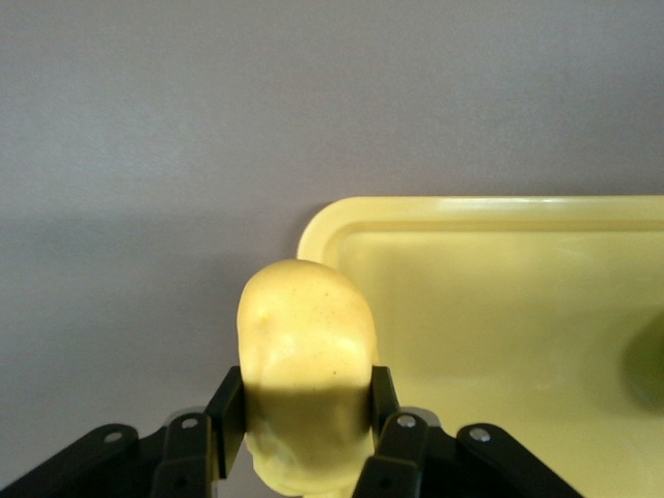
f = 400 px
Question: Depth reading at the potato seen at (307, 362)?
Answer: ~15.1 cm

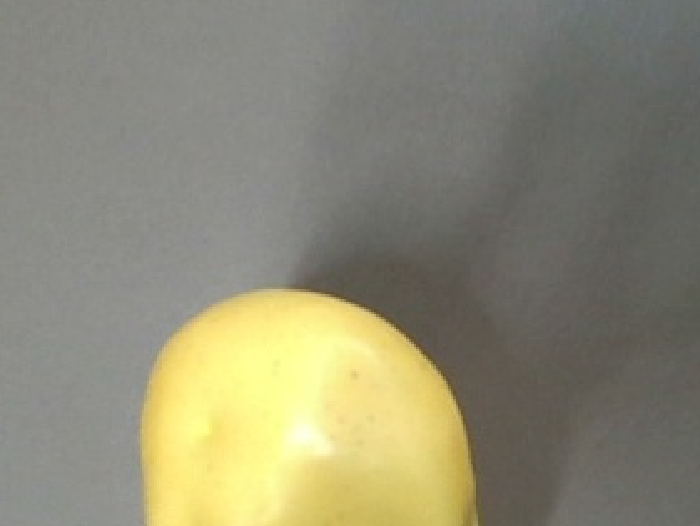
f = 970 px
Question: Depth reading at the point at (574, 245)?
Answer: ~21.4 cm

